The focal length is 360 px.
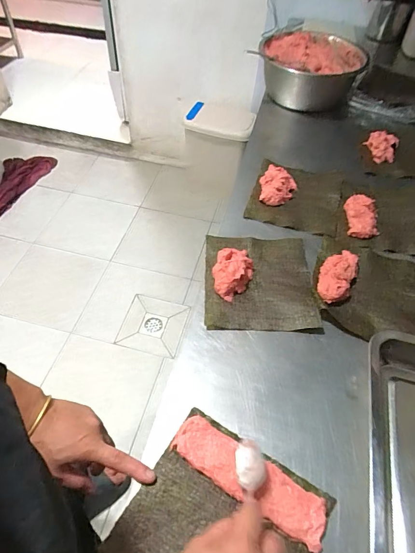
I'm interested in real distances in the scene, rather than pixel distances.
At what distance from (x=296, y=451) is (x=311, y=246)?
368 mm

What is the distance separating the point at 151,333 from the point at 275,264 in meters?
0.928

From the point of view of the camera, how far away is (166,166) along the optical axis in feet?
7.092

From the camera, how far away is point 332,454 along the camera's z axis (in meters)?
0.469

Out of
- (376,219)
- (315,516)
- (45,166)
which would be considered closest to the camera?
(315,516)

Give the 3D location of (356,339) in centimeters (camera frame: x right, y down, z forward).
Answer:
(23.6, 10.1, 57.6)

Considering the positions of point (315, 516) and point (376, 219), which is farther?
point (376, 219)

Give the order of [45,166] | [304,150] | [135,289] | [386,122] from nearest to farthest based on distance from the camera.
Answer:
1. [386,122]
2. [304,150]
3. [135,289]
4. [45,166]

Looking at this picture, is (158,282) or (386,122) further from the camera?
(158,282)

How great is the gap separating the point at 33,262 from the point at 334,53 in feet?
4.764

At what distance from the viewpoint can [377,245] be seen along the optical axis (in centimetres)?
70.5

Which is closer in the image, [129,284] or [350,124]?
[350,124]

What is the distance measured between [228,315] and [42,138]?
2.096 metres

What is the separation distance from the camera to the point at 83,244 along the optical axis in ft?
5.840

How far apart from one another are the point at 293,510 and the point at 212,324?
10.49 inches

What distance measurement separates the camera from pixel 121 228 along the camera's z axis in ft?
6.036

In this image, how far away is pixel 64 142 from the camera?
7.160ft

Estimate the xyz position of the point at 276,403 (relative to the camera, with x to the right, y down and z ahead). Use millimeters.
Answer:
(97, 177, 507)

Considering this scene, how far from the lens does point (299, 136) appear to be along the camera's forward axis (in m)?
1.096

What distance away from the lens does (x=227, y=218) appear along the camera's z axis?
1.931 metres

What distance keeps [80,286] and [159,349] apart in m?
0.461

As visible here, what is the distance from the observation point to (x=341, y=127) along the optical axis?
3.461 ft

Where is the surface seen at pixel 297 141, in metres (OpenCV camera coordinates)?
(0.277, -0.414, 1.112)
